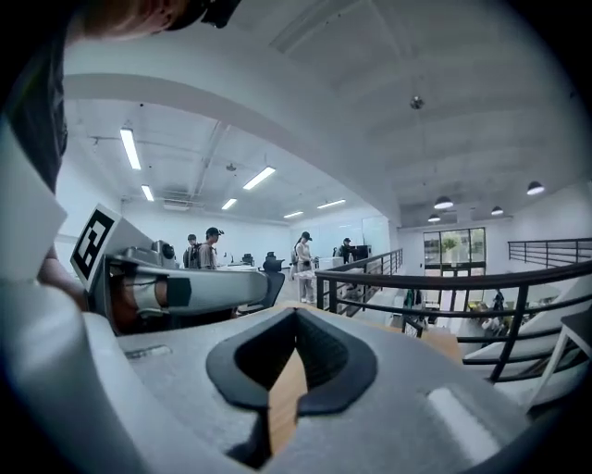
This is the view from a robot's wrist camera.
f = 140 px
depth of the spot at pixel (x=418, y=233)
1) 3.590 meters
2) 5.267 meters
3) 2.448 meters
2
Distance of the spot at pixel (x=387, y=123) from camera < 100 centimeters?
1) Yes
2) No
2
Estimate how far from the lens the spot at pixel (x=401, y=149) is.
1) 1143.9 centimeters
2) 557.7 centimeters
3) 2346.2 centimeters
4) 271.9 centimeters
4
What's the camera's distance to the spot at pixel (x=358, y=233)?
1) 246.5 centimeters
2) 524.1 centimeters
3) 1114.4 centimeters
2
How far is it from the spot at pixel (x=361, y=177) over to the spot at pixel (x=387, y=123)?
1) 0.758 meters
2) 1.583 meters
2
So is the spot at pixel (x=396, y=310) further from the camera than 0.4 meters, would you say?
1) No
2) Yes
2
